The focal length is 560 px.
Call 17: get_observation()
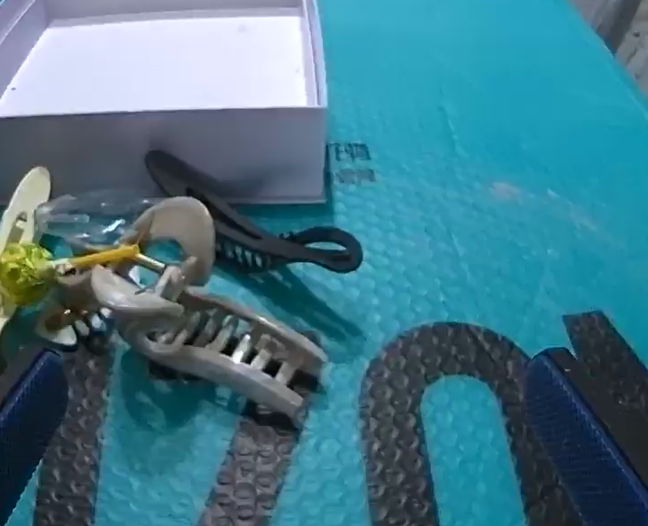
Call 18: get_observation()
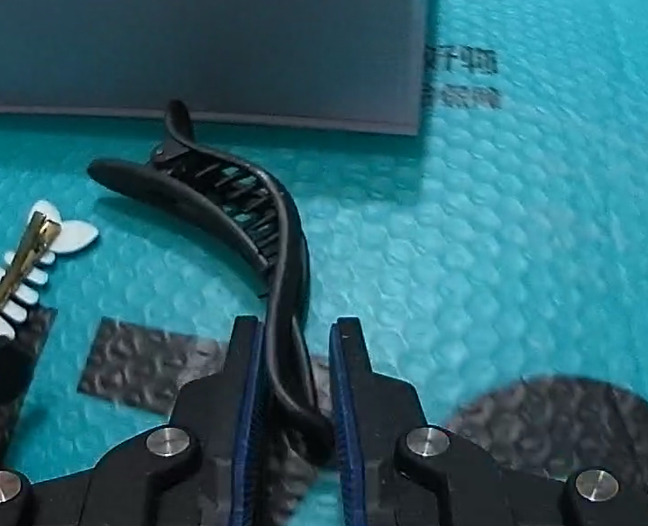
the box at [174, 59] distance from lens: 160 mm.
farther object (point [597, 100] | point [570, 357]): Point [597, 100].
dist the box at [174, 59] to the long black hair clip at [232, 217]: 56 mm.
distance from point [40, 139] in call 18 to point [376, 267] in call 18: 134 mm.
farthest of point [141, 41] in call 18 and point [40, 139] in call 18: Point [40, 139] in call 18.
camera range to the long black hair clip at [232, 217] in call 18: 149 mm.
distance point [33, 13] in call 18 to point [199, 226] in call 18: 91 mm.
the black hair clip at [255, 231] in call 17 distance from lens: 242 mm.
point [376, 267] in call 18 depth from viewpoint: 148 mm.
